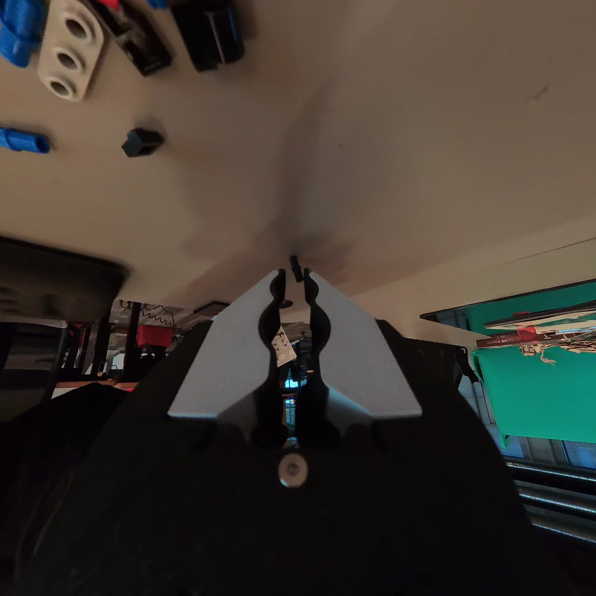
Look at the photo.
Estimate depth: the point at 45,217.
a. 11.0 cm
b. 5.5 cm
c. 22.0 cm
a.
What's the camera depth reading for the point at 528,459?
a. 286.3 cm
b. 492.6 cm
b.
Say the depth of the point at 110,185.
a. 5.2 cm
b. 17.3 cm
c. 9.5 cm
c.
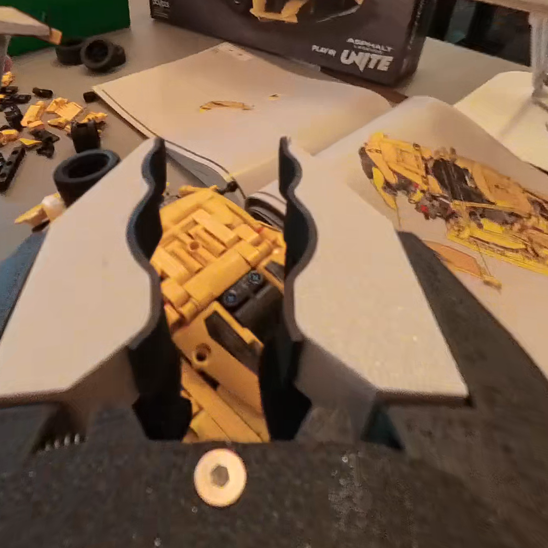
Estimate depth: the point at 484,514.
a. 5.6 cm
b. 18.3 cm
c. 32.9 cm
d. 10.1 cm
a.
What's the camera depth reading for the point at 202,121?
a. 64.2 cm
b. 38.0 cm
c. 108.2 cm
b.
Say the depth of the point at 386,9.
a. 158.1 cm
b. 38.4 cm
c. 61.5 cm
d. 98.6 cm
b.
